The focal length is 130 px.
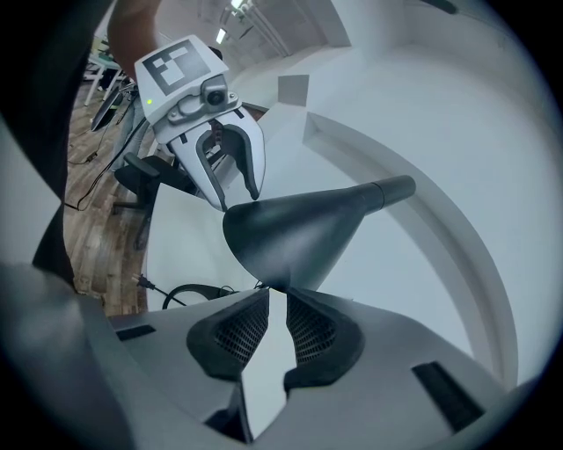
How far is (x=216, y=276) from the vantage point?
37.9cm

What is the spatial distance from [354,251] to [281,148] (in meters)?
0.779

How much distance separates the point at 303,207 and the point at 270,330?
1.442ft

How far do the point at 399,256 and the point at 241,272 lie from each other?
0.643 metres

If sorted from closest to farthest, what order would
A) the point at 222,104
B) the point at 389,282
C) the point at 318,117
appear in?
the point at 222,104 < the point at 389,282 < the point at 318,117

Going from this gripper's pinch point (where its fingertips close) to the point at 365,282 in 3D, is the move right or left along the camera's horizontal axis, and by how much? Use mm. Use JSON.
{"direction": "right", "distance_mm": 369}

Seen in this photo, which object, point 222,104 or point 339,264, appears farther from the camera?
point 339,264

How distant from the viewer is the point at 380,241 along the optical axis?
0.493m

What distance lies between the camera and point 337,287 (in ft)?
1.784

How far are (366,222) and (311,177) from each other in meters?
0.402

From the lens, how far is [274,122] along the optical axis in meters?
0.805

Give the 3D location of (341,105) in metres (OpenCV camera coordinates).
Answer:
(0.342, -0.661, 0.566)

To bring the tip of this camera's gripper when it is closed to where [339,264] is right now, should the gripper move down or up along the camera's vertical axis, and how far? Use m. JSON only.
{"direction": "down", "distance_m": 0.135}

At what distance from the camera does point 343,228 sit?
14.1 centimetres

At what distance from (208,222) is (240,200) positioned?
51.7cm

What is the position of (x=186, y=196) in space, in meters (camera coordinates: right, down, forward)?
(-0.400, -0.113, 0.487)

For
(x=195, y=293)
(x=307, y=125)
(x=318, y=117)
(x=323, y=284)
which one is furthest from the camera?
(x=307, y=125)

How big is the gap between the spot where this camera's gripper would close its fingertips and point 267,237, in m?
0.043

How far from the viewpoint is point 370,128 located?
1.497 ft

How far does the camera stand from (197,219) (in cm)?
46.8

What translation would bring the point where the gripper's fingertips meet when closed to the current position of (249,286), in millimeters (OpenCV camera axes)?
(-108, 176, 345)

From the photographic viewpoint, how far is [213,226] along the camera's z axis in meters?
0.514

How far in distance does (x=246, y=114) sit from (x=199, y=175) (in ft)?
0.312

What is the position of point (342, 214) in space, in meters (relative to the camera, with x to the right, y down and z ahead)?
(0.070, -0.010, 0.142)

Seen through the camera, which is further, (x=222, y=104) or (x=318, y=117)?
(x=318, y=117)

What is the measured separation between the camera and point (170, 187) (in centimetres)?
43.8
